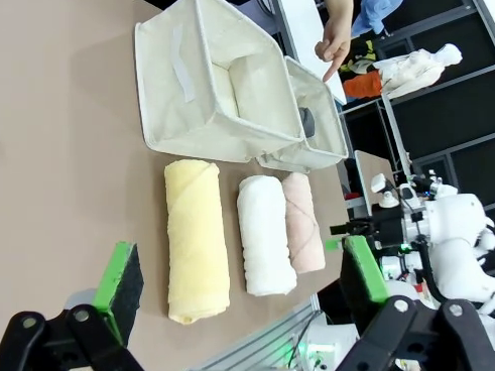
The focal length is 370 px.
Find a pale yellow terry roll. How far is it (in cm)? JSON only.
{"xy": [200, 281], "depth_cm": 42.7}
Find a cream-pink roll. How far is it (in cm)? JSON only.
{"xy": [302, 229], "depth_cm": 73.7}
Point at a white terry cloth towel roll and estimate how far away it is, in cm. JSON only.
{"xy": [271, 274], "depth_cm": 57.1}
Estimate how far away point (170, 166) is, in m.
0.498
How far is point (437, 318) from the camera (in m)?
0.091
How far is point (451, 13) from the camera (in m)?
3.605
